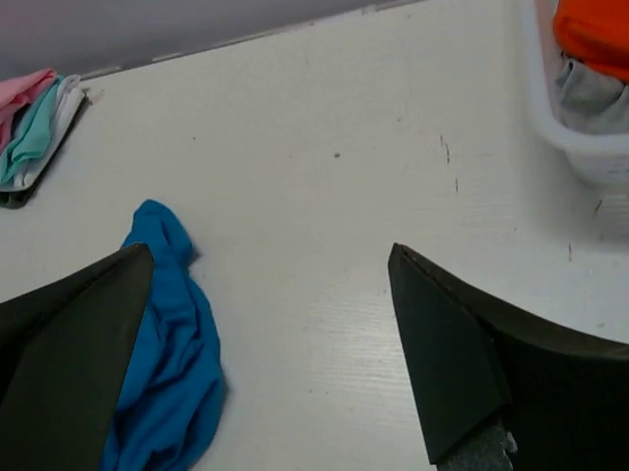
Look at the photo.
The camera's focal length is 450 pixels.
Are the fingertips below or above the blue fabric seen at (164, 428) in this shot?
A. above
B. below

A

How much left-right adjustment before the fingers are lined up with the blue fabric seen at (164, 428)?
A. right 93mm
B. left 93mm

B

